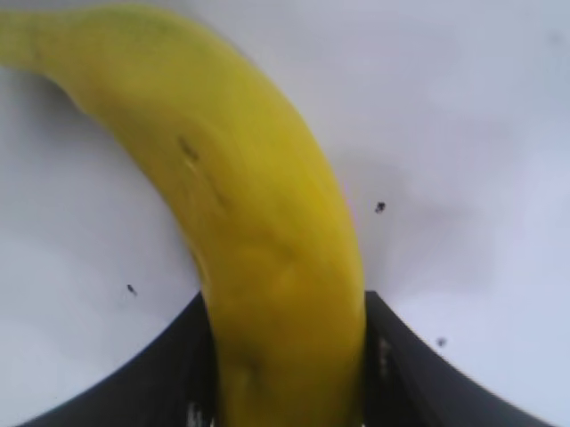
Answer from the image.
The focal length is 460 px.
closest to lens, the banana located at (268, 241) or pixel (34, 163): The banana located at (268, 241).
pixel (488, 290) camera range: 5.2 inches.
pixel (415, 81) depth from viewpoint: 4.9 inches.
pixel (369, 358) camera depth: 3.9 inches.
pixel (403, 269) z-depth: 5.1 inches.
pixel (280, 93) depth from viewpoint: 4.8 inches.
